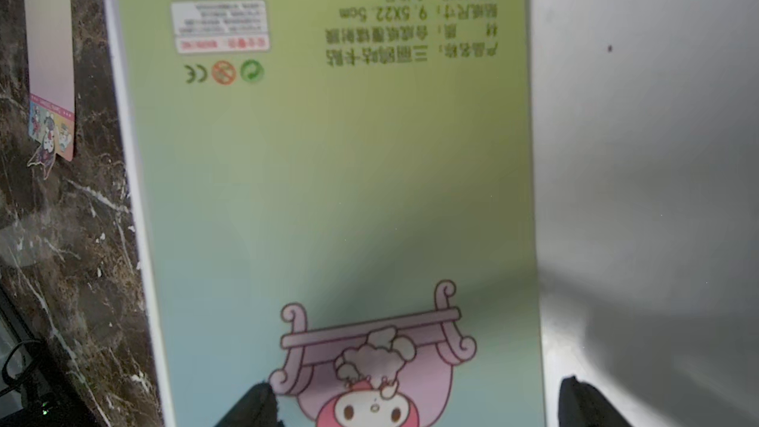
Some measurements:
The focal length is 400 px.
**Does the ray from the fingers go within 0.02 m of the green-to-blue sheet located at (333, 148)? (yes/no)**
No

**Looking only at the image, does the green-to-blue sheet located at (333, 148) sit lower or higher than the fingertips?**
Higher

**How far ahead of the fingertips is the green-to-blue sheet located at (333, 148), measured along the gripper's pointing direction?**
2.3 cm

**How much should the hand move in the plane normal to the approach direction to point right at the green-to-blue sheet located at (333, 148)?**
Left: 2.0 cm; up: 5.0 cm

